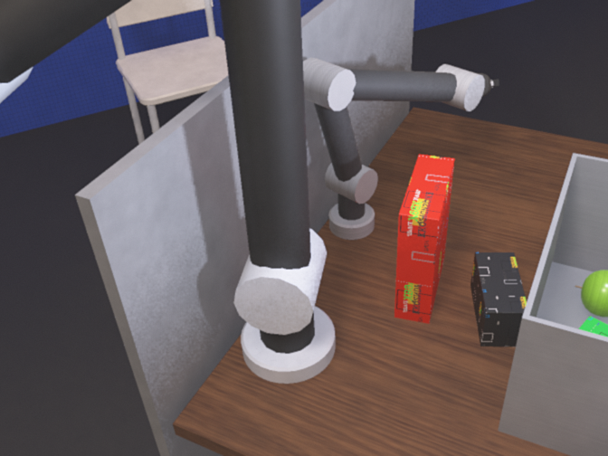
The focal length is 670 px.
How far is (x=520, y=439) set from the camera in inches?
35.17

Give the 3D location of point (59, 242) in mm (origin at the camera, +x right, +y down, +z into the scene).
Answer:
(-908, 55, 2504)

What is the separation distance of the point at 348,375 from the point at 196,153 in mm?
398

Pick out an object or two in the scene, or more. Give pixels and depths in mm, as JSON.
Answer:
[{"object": "box", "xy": [498, 299], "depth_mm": 994}]

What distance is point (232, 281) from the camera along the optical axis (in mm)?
1030

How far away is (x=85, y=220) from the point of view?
2.383 feet

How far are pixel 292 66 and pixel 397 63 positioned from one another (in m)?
0.810

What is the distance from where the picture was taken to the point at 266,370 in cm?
97.6

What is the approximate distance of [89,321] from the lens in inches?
85.69

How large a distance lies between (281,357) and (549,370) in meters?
0.376

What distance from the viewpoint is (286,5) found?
0.674 m

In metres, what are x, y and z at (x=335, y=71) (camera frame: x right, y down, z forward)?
(0.046, -0.232, 0.997)

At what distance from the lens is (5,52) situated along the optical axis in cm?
68.8

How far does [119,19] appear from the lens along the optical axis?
257.3 centimetres

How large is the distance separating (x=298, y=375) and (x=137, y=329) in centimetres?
25.7

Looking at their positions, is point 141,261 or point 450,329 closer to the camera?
point 141,261
